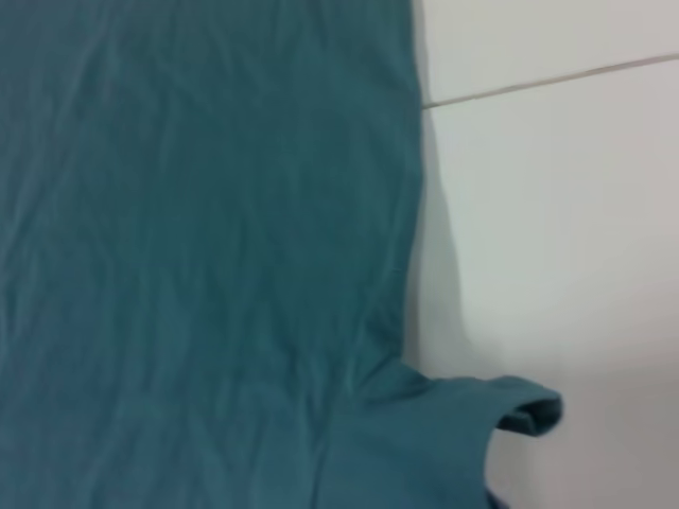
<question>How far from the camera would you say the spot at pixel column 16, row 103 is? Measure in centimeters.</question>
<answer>Roughly 46.1 cm</answer>
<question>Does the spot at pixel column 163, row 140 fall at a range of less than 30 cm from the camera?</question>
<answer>Nope</answer>
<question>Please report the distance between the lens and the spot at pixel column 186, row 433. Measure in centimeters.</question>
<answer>Roughly 32.0 cm</answer>
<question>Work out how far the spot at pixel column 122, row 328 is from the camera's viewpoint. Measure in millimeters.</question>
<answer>Roughly 357 mm</answer>
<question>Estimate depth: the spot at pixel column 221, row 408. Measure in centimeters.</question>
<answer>Roughly 32.0 cm</answer>
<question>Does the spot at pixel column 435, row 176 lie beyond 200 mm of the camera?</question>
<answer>Yep</answer>
